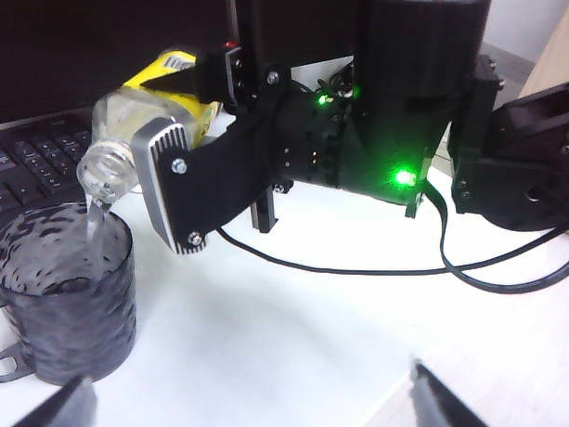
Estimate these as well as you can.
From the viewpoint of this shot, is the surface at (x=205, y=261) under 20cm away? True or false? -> false
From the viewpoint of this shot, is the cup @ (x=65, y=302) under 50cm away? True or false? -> true
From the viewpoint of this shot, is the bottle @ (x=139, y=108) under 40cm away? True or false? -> true
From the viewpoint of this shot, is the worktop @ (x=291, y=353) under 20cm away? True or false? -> false
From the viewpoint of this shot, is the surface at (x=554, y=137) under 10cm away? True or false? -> false
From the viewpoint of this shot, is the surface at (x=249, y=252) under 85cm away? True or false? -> true
